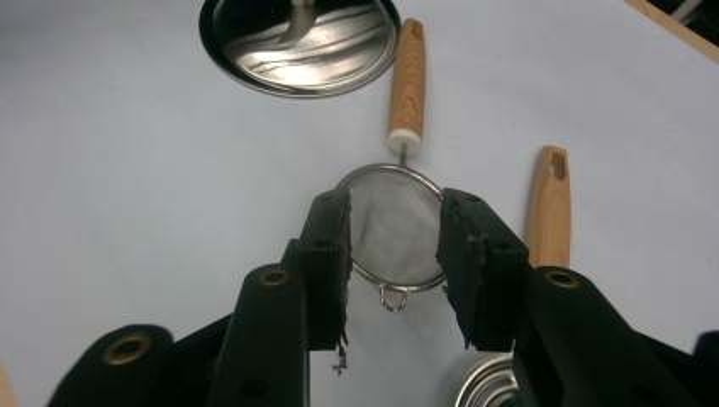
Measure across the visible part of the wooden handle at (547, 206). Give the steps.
True span ~ 2.2 cm
Endpoints: (531, 206), (570, 206)
Span in pixels = 570 - 531 = 39 px
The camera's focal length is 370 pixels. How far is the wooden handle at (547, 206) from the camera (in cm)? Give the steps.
Depth = focal length * true span / span in pixels = 370 * 2.2 / 39 = 20.9 cm
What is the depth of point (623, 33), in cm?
30.6
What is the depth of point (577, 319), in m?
0.060
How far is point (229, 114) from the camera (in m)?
0.233
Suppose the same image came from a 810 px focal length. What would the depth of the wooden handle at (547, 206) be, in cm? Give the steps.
Depth = focal length * true span / span in pixels = 810 * 2.2 / 39 = 45.7 cm
